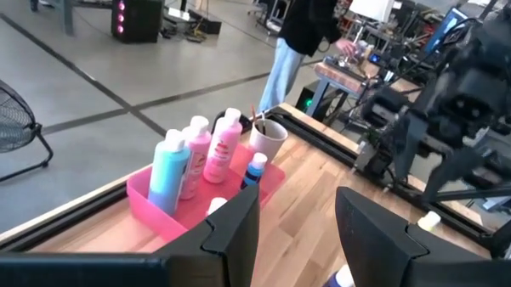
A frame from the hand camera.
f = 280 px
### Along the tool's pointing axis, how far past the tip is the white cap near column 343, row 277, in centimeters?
21 centimeters

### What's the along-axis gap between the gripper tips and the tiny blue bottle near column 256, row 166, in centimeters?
40 centimeters

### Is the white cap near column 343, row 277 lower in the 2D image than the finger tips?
Yes

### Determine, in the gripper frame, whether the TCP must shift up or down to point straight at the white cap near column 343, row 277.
Down

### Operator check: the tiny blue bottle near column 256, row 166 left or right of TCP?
Left

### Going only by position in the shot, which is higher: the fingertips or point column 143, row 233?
The fingertips

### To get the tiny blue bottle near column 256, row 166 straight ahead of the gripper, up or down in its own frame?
Down

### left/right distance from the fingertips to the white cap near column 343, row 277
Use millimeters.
88 millimeters right

